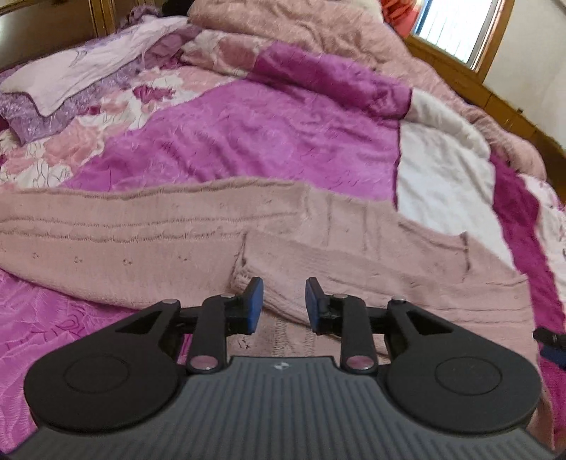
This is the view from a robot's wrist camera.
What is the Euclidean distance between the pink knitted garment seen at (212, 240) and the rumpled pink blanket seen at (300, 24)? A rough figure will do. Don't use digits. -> Eight hundred millimetres.
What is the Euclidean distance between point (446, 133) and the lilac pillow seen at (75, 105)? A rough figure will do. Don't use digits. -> Eight hundred thirty-six millimetres.
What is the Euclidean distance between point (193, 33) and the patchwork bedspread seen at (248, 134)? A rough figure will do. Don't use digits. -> Four hundred eighty-one millimetres.
